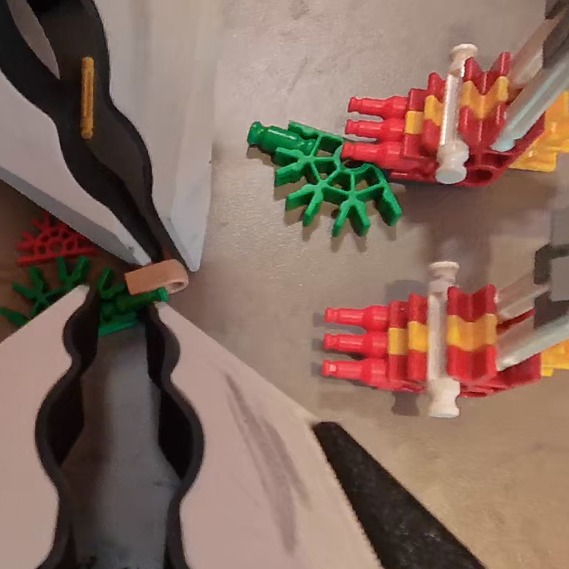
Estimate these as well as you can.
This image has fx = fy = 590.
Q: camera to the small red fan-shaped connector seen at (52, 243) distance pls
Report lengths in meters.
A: It's about 0.154 m away.
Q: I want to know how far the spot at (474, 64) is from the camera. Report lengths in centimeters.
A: It's roughly 15.5 cm from the lens.
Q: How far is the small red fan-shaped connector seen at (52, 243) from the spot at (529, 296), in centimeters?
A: Around 11.1 cm, point to point.
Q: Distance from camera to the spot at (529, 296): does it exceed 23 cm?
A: No
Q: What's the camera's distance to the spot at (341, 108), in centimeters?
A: That's 17.8 cm.
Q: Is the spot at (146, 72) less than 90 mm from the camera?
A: No
